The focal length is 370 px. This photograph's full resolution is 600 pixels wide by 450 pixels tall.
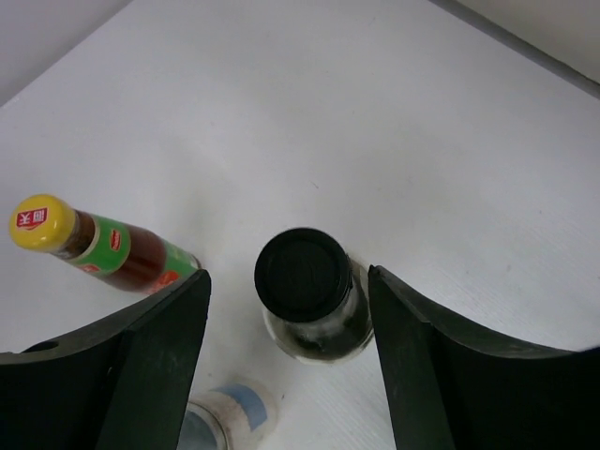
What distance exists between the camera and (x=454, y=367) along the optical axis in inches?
2.61

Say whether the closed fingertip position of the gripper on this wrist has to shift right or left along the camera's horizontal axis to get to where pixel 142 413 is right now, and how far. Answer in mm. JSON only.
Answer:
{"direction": "left", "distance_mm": 32}

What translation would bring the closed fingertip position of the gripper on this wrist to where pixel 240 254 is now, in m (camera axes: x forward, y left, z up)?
(0.236, 0.058, -0.009)

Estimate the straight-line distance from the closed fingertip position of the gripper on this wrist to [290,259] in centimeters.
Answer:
3.0

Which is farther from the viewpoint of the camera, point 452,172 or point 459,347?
point 452,172

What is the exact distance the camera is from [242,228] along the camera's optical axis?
1.293 ft

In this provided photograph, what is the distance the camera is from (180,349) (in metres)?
0.11

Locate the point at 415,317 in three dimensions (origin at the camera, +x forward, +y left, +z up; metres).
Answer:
(0.092, -0.028, -0.022)

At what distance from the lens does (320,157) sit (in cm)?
40.7

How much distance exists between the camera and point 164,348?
3.96 inches

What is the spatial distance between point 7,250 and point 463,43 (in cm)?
58.3

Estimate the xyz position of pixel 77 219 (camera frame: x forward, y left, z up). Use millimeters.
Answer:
(222, 136, 5)

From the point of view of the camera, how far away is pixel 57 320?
1.280ft

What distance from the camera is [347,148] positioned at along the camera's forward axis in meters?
0.41

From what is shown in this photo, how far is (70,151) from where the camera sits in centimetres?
45.6

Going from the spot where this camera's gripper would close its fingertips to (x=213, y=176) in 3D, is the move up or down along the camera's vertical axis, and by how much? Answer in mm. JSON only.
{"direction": "up", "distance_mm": 77}

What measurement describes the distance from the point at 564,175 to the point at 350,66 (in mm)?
259

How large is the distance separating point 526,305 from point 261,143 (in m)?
0.31

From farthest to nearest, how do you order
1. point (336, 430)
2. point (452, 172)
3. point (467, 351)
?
point (452, 172) > point (336, 430) > point (467, 351)

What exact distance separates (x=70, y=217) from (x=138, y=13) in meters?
0.43

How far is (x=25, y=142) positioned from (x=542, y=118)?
0.61 metres

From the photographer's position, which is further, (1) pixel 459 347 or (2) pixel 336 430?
(2) pixel 336 430

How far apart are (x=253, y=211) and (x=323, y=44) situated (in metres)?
0.23

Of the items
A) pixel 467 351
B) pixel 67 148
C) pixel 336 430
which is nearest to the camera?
pixel 467 351

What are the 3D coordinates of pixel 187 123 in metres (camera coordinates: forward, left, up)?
(0.445, 0.137, 0.126)

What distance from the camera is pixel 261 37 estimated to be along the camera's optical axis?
1.546 ft

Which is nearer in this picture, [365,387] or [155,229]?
[365,387]
